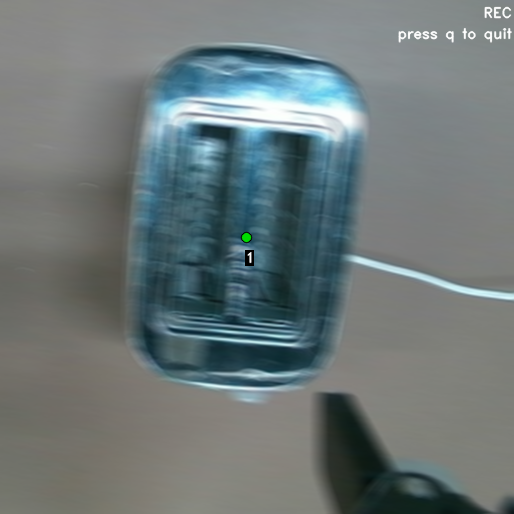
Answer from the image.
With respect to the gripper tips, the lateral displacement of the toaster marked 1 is 6 centimetres to the right.
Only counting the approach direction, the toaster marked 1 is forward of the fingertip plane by 25 centimetres.
